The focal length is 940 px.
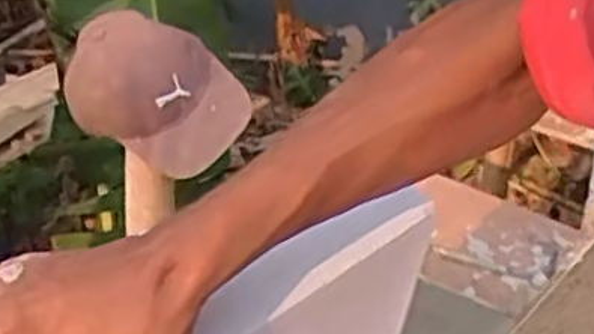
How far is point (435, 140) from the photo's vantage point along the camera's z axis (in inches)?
19.17

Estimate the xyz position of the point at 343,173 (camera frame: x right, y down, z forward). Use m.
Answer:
(0.023, 0.003, 0.472)

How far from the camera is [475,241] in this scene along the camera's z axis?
155.1 cm

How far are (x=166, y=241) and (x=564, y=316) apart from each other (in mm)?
918

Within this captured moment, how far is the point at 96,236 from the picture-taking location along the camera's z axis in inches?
98.99

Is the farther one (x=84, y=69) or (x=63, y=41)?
(x=63, y=41)

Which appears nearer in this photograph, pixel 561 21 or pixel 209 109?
pixel 561 21

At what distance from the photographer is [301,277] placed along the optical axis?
0.551 meters

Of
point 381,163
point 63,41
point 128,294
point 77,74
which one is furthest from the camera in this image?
point 63,41

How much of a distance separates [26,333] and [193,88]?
0.833 meters

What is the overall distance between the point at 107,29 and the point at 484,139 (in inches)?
31.69

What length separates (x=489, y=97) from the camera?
1.613 ft

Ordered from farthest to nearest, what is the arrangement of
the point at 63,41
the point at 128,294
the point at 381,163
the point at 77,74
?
1. the point at 63,41
2. the point at 77,74
3. the point at 381,163
4. the point at 128,294

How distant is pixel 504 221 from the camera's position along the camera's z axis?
5.254 feet

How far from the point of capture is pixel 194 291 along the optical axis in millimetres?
444

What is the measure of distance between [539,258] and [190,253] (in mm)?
1164

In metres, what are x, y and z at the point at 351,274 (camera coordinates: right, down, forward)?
(0.033, 0.066, 0.579)

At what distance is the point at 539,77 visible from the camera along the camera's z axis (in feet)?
1.573

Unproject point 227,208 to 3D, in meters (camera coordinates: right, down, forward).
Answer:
(-0.033, 0.020, 0.456)

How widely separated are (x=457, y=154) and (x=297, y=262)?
123 mm

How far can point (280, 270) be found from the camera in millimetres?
551

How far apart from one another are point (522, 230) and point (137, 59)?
2.433ft

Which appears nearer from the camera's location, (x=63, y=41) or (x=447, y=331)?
(x=447, y=331)
